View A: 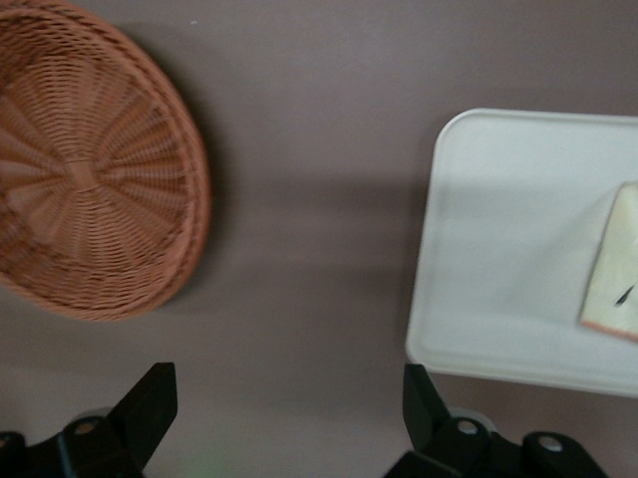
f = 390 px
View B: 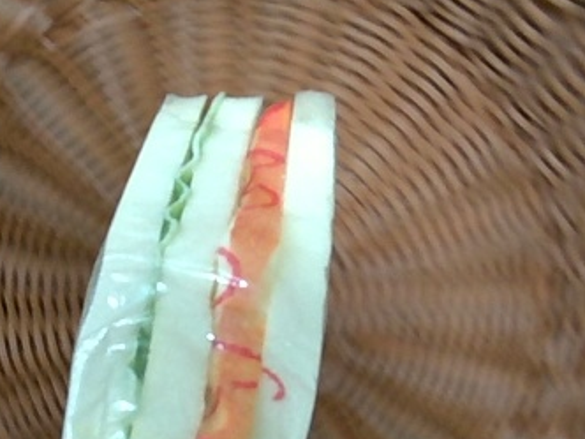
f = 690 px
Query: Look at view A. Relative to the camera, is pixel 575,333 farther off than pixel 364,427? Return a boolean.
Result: False
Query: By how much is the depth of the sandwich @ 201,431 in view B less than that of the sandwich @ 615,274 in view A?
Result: 23.9 cm
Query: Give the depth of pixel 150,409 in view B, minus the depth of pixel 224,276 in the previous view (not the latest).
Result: -30.2 cm
